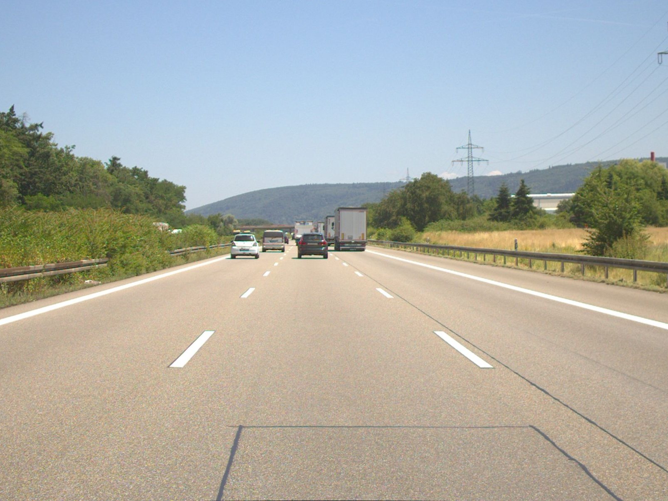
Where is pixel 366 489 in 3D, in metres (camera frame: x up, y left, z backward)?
(-1.38, -0.19, -8.35)

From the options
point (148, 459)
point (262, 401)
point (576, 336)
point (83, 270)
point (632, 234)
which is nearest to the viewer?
point (148, 459)

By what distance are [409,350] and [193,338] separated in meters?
3.61

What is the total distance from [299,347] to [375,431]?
26.8 feet

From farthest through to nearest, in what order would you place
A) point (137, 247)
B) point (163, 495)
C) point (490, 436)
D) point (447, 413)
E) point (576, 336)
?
point (137, 247) > point (576, 336) > point (447, 413) > point (490, 436) > point (163, 495)

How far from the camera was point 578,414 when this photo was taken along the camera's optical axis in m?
12.2

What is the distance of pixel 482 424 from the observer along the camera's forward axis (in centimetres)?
1154

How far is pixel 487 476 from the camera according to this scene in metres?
9.02

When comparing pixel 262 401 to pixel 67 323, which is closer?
pixel 262 401

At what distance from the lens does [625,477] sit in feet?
29.6

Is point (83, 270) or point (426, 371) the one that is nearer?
point (426, 371)

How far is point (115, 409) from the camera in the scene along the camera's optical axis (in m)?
12.3

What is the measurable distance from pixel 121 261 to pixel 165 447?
3756cm

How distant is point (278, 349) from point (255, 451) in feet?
28.5

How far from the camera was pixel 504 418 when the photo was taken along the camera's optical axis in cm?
1191

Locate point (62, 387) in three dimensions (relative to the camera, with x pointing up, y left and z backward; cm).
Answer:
(-134, 267, -1406)

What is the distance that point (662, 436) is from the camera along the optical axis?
10.7 meters

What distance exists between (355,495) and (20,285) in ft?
75.0

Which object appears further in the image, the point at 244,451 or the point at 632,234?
the point at 632,234

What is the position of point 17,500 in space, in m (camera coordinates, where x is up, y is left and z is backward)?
(-1.40, 1.79, -8.06)

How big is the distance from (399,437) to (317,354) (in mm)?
7271

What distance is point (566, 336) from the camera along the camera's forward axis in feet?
69.4

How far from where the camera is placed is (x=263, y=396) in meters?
13.4
